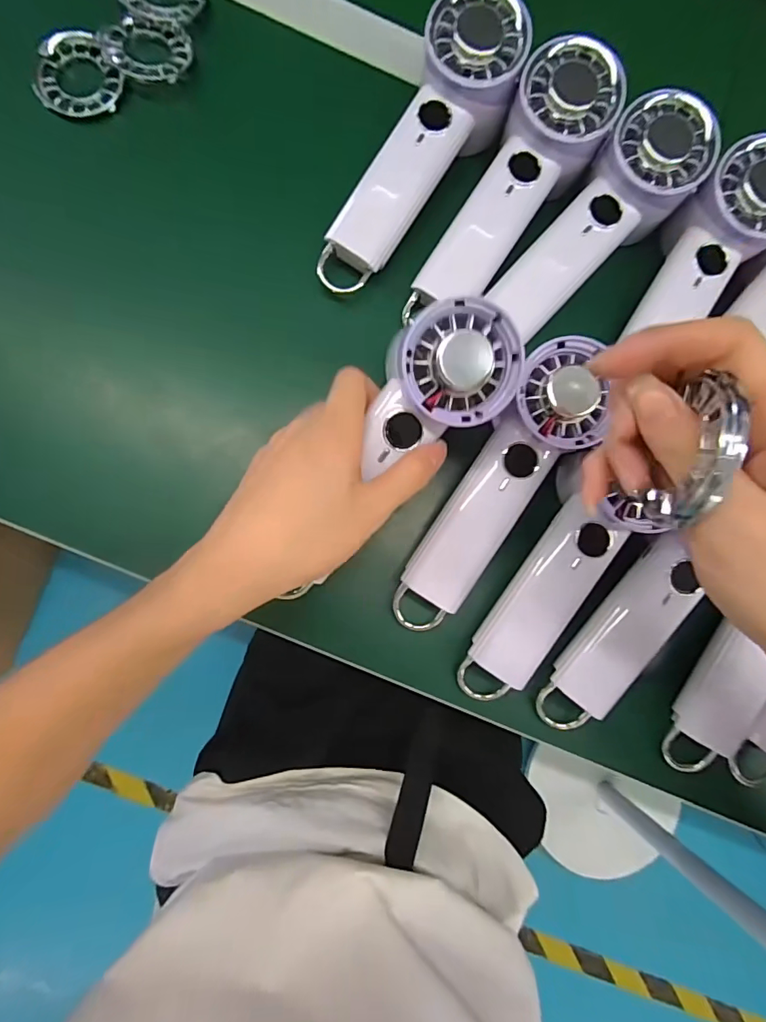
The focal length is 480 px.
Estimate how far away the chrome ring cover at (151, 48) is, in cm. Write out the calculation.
Edges: (97, 35), (194, 60)
Actual span ≈ 6.8 cm
Apparent span = sqrt((194 - 97)^2 + (60 - 35)^2) = 100 px
Distance from the camera = focal length * actual span / apparent span = 480 * 6.8 / 100 = 32.6 cm
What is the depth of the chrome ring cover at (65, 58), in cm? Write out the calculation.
Edges: (33, 81), (125, 81)
Actual span ≈ 6.1 cm
Apparent span = 125 - 33 = 92 px
Distance from the camera = focal length * actual span / apparent span = 480 * 6.1 / 92 = 31.8 cm
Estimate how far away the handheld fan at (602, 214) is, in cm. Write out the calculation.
Edges: (501, 309), (707, 103)
Actual span ≈ 19.0 cm
Apparent span = sqrt((707 - 501)^2 + (309 - 103)^2) = 291 px
Distance from the camera = focal length * actual span / apparent span = 480 * 19.0 / 291 = 31.3 cm
